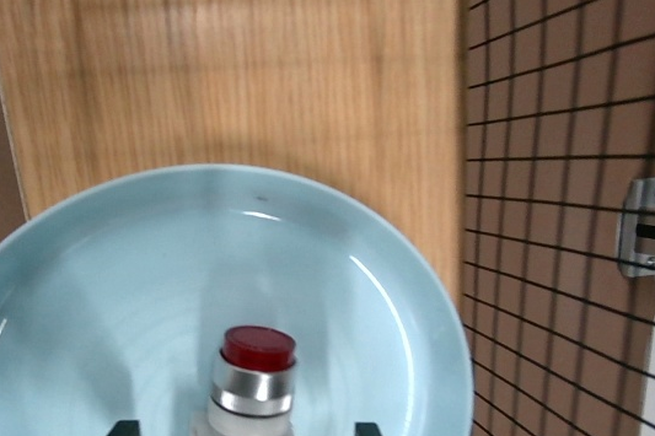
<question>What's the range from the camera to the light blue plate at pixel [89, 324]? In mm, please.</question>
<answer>158 millimeters</answer>
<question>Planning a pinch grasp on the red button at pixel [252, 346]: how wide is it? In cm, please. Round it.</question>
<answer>2 centimeters</answer>
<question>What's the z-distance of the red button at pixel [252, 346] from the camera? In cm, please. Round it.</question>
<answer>15 centimeters</answer>
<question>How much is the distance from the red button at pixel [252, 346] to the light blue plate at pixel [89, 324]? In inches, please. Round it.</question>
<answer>2 inches</answer>
